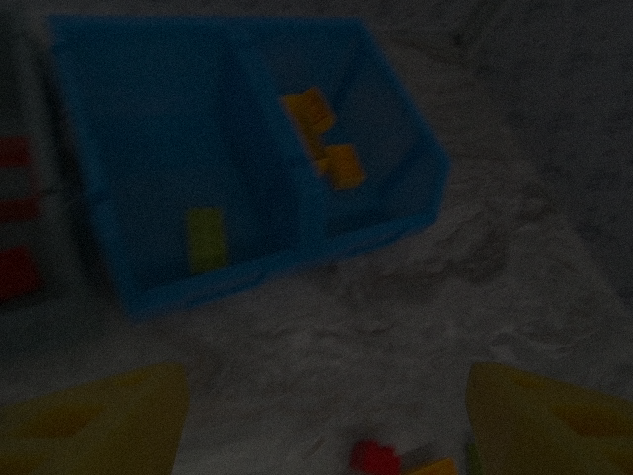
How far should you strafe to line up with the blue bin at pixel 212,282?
Estimate: 3.5 inches to the left.
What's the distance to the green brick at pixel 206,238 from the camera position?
14.0 inches.
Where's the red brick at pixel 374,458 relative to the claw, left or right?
It's right for the red brick at pixel 374,458.
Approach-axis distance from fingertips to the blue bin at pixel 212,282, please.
Approximately 7.5 inches.
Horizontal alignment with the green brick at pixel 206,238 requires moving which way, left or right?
Left, as far as I can tell.
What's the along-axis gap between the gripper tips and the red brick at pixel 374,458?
I'd say 5.3 inches.
